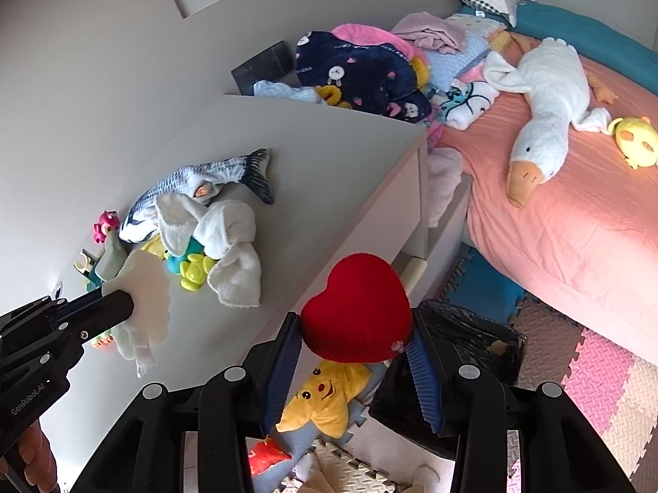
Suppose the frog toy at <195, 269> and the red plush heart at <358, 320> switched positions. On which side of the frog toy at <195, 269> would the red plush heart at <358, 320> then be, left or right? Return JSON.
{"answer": "left"}

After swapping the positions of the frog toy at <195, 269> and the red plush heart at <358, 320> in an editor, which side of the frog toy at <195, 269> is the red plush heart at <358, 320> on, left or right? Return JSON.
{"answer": "left"}

